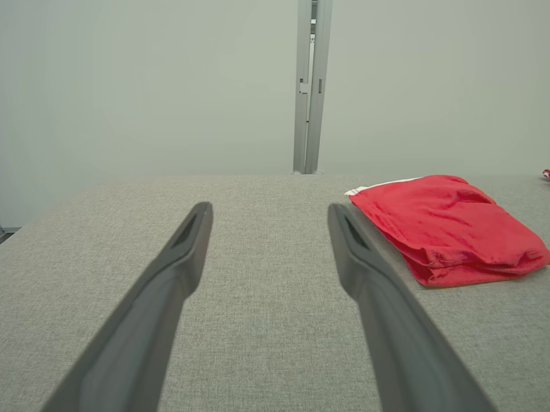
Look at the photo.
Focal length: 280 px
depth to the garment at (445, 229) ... 29.9 cm
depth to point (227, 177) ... 49.5 cm
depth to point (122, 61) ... 67.1 cm
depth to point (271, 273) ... 28.6 cm
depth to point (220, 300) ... 25.9 cm
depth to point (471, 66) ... 72.5 cm
